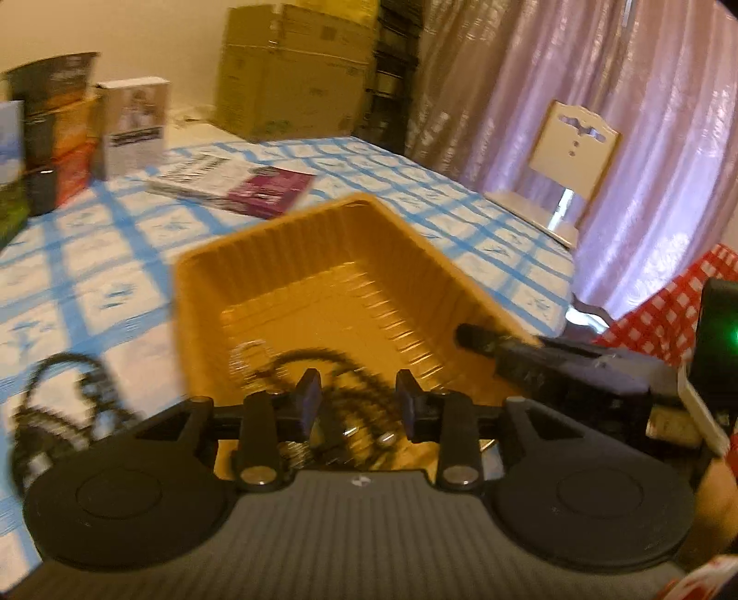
Prompt: Camera-to-point at (271, 303) range? Give it in cm. Leave out the unit.
Response: 33.7

Prompt: is the camera less than 60 centimetres away from the point at (379, 31)
Response: No

Prompt: Tell me how far into the scene the point at (616, 126) sits, measured from the camera. Give it in cm. Leave out the unit.
Response: 111.2

Prompt: Depth reading at the point at (434, 308)? Give it in cm. Leave out the unit.
Response: 28.2

Prompt: Is the distance from the camera to the point at (464, 135) greater than the distance to the point at (611, 129)?
Response: Yes

Prompt: distance from camera to the point at (530, 446)? Give it in cm. Leave out the unit.
Response: 6.4

Prompt: I need the actual distance from the point at (434, 308) to the point at (379, 31), not the on-screen one. Give it in cm. Leave out the unit.
Response: 168.8

